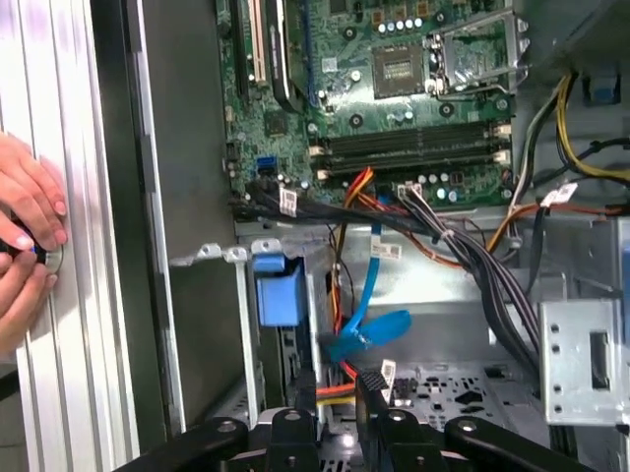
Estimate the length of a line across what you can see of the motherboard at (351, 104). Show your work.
Actual span ~ 24.6 cm
Edges: (224, 104), (512, 104)
Span in pixels = 512 - 224 = 288 px
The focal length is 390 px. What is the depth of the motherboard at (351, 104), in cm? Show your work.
Depth = focal length * actual span / span in pixels = 390 * 24.6 / 288 = 33.3 cm
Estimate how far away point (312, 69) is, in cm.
34.0
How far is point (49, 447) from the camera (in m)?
0.451
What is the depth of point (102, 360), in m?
0.428
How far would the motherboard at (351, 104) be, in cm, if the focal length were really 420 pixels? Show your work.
Depth = focal length * actual span / span in pixels = 420 * 24.6 / 288 = 35.9 cm
